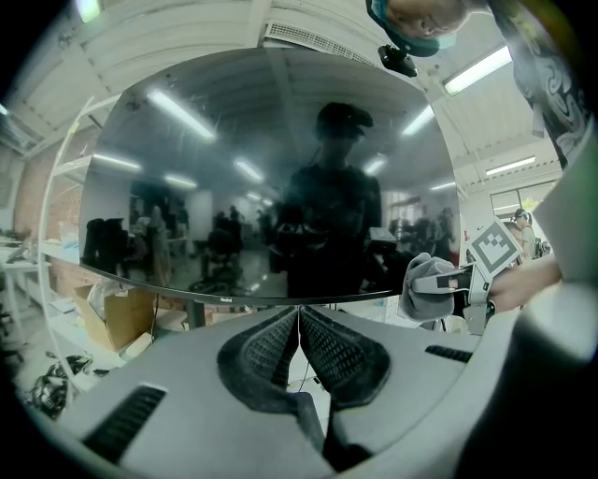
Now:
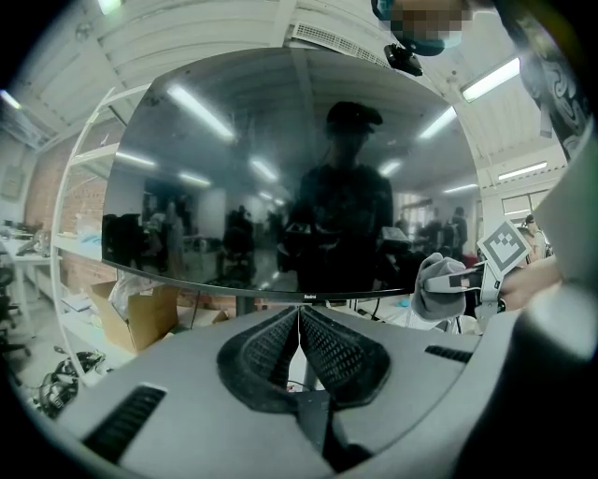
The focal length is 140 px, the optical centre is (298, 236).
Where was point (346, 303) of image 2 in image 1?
[326, 304]
